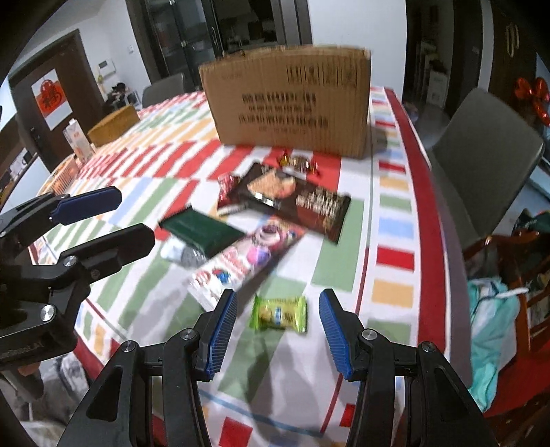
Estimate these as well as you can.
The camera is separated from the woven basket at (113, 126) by 540 millimeters.
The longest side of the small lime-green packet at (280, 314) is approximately 43 millimeters.
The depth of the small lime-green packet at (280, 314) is 155 millimeters.
